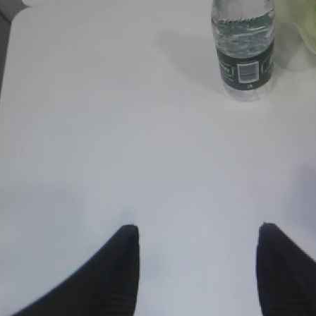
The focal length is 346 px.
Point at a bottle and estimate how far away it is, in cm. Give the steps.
Pixel: (245, 49)
Opposite edges: (216, 48), (273, 48)
Size in the image = 273 - 216 = 57 px
Real size ≈ 5.5 cm
Distance from the camera = focal length · real size / size in the image = 346 · 5.5 / 57 = 33.4 cm
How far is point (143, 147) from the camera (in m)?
0.402
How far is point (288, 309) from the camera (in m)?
0.087
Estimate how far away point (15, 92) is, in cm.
47.8
